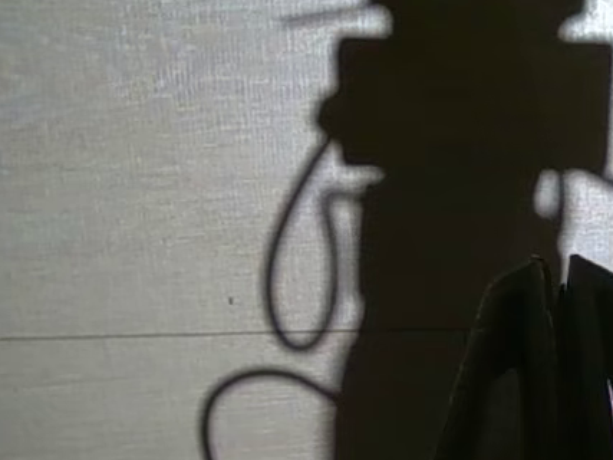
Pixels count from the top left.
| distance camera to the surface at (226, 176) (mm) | 474 |
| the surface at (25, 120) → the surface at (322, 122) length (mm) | 143 |
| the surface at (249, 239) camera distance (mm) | 480 |
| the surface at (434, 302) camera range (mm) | 470 |
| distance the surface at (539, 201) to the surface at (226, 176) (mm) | 153 |
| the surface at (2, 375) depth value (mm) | 525 |
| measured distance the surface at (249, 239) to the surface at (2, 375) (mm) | 158 |
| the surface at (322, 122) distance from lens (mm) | 459 |
